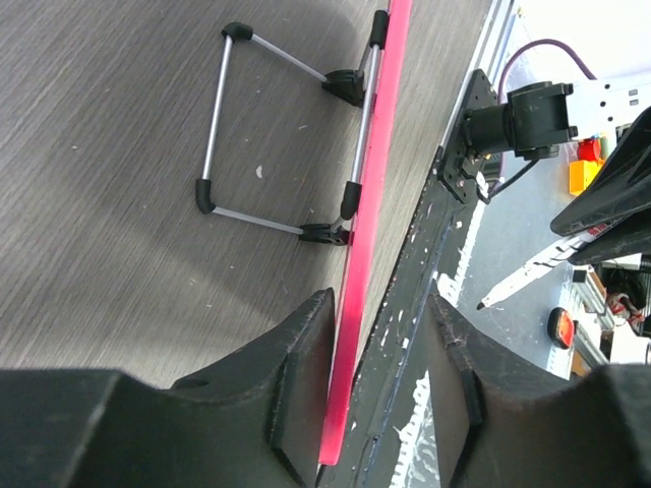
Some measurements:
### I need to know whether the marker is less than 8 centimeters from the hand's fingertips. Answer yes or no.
no

